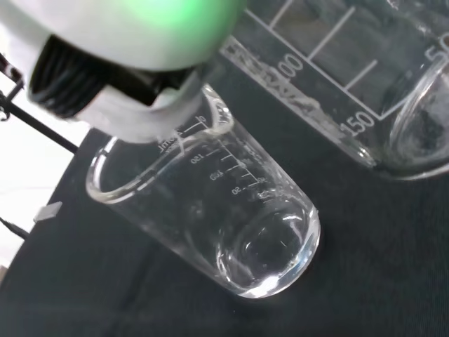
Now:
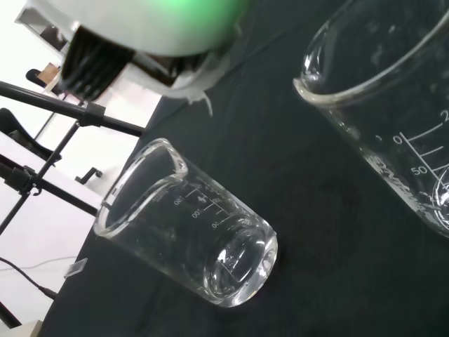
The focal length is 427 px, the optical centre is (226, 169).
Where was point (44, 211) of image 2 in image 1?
[12, 137]
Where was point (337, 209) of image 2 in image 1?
[410, 191]
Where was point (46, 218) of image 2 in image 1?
[14, 145]
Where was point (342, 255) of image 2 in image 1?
[420, 256]
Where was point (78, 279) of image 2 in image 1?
[50, 226]
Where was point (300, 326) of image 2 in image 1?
out of view
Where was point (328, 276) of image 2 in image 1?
[400, 281]
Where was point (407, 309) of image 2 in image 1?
out of view
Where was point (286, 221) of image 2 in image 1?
[331, 196]
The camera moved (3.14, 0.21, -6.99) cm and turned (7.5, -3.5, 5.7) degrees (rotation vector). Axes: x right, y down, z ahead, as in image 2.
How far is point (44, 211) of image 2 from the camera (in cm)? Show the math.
Same point in image 1: (12, 137)
Lens distortion: small
Without the rotation = (12, 137) rotated by (-7.5, 3.5, -5.7) degrees = (44, 213)
Shift in y = 213 − 211 = 2 px, too small to triangulate
Depth ≈ 203.9 cm
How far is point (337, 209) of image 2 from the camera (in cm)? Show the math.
Same point in image 1: (410, 191)
Lens distortion: small
Without the rotation = (410, 191) rotated by (-7.5, 3.5, -5.7) degrees = (449, 228)
Shift in x = 449 − 337 = 112 px
Pixels from centre = 449 − 226 = 223 px
Depth = (focal length × move right − pixels from centre × move ahead) ÷ shift = (427 × 3.14 − 223 × (-6.99)) ÷ 112 = (1340.78 − (-1558.77)) ÷ 112 = 2899.55 ÷ 112 = 25.9 cm
